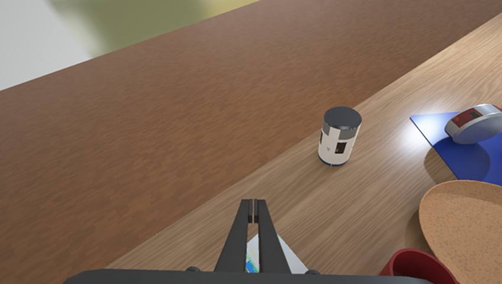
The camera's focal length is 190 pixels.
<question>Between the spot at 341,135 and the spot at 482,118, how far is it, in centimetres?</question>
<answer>About 27 cm.</answer>
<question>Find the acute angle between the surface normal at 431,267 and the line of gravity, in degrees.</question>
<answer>About 82 deg.</answer>
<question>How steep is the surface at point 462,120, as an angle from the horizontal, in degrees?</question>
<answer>About 61 deg.</answer>
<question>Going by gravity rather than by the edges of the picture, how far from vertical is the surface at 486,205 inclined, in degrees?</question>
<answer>About 90 deg.</answer>
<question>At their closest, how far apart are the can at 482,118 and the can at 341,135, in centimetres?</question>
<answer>About 20 cm.</answer>
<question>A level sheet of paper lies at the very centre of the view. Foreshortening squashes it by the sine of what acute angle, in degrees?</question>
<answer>About 46 deg.</answer>
